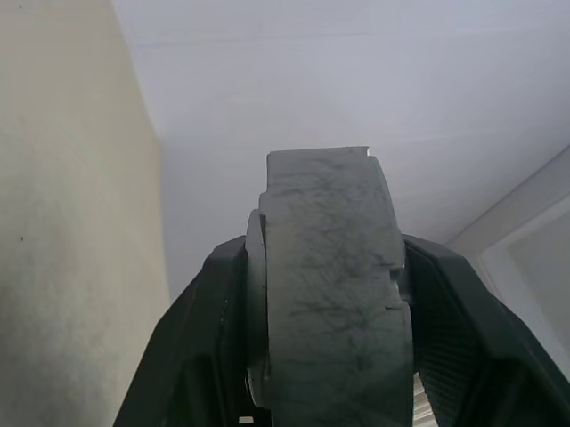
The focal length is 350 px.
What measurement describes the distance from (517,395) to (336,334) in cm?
3.1

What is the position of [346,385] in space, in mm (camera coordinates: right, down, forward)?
(11, 32, 66)

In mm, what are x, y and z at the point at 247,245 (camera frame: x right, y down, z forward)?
(-10, 7, 89)

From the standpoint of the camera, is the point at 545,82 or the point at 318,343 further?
the point at 545,82

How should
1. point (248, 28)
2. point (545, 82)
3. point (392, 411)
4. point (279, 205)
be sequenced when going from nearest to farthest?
point (392, 411), point (279, 205), point (248, 28), point (545, 82)

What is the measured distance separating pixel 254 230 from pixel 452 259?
47 millimetres

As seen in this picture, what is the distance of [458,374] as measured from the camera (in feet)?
0.208

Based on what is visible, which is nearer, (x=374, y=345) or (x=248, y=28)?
(x=374, y=345)

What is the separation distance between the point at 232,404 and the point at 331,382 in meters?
0.019

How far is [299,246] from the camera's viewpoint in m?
0.078

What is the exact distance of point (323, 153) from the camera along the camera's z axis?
0.105 metres

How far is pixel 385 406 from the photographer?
6.5cm

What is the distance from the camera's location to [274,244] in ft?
0.260

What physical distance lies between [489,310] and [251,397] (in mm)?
51

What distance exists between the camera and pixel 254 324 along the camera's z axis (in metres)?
0.076

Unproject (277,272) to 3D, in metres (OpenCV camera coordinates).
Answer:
(-0.002, 0.012, 0.075)

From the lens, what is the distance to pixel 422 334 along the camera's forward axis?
0.076 metres

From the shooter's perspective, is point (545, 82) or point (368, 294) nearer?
point (368, 294)

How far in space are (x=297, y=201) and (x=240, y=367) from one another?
0.040m

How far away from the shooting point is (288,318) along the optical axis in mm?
70

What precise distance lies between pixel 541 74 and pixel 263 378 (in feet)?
3.416

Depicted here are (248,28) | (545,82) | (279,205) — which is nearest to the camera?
(279,205)

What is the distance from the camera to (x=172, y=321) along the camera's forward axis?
6.5 centimetres
